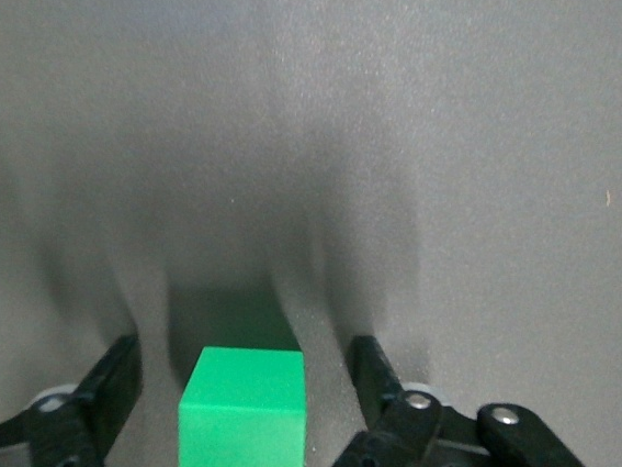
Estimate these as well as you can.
Question: how far is the hand from the green cube at the finger tips
I need it in centimetres. Roughly is fine. Number only.
Answer: 5

